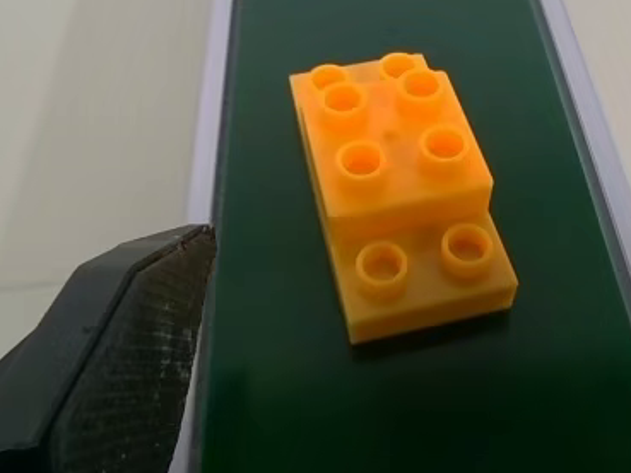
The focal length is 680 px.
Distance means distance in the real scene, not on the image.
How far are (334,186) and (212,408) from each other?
0.136 feet

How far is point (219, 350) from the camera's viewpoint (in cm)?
12.0

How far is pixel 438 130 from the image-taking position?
11.4 centimetres

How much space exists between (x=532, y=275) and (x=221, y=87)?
0.079m

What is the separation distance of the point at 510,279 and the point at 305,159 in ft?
0.166

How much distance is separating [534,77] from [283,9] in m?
0.064

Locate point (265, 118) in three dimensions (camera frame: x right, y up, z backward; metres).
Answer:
(-0.010, 0.026, -0.146)

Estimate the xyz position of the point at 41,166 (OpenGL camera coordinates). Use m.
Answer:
(-0.095, 0.025, -0.245)

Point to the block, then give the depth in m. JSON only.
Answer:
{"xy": [397, 192], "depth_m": 0.112}

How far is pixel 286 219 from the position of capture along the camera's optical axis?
134 millimetres

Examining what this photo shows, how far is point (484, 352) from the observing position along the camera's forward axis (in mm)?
116

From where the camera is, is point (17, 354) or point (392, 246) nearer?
point (17, 354)

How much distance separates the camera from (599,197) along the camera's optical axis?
130 mm

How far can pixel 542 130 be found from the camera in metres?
0.139

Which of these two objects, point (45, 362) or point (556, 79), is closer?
point (45, 362)

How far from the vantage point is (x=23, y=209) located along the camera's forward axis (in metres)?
0.235

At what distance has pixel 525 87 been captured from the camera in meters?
0.146

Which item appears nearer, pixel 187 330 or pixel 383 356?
pixel 187 330
